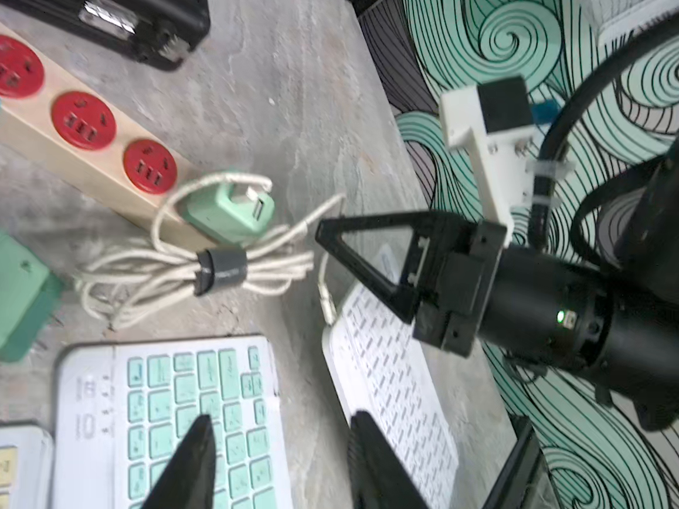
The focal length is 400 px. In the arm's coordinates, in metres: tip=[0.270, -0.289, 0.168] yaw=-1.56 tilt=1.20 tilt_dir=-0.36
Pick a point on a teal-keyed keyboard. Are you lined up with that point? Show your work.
Teal-keyed keyboard: pixel (135, 392)
Where the gripper would land if lowered vertically: (64, 452)
Gap right in the picture ≈ 0.030 m
Gap up in the picture ≈ 0.029 m
Picture right, in the arm's axes = (cos(yaw), sin(yaw)) = (cos(-1.56), sin(-1.56)) = (0.011, -1.000)
Picture up, in the arm's axes = (-sin(yaw), cos(yaw)) = (1.000, 0.011)
Move = gap right × picture right + gap up × picture up = 0.030 × (0.011, -1.000) + 0.029 × (1.000, 0.011) = (0.029, -0.030) m
New position = tip + move = (0.270, -0.289) + (0.029, -0.030) = (0.299, -0.319) m
Length of the move = √(0.029² + (-0.030)²) = 0.042 m
Lined up (within 0.02 m)? 0.042 ≥ 0.02, so no
